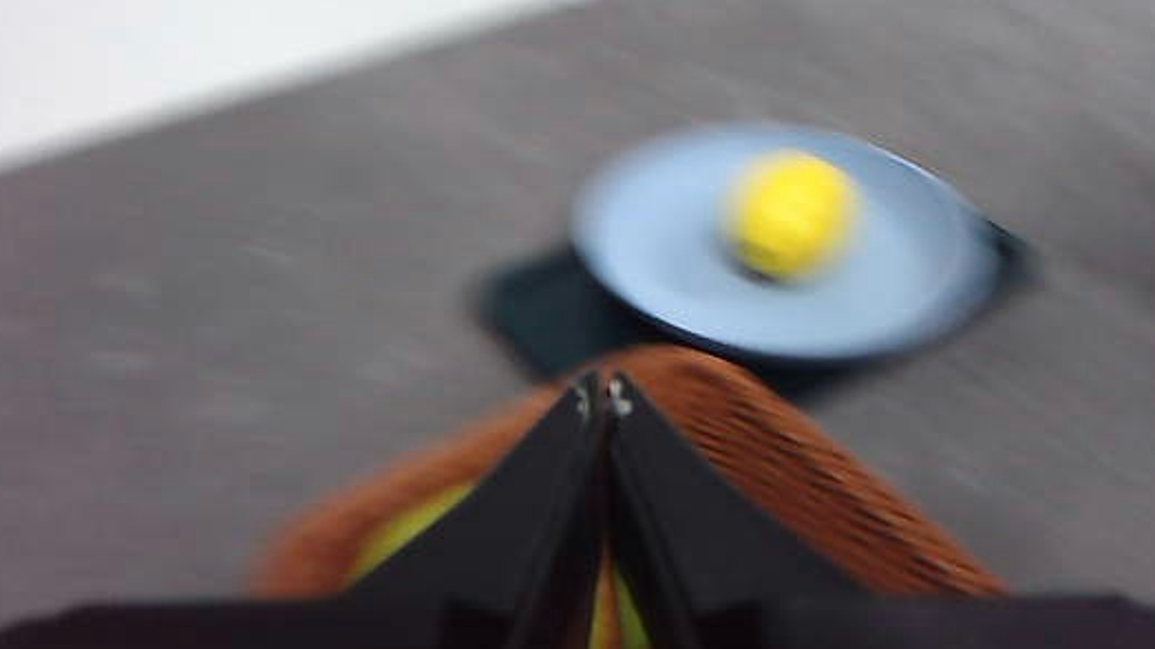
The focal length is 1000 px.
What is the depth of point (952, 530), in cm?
40.4
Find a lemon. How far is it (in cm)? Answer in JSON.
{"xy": [793, 204], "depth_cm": 51.1}
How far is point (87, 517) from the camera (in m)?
0.435
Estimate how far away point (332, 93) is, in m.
0.781
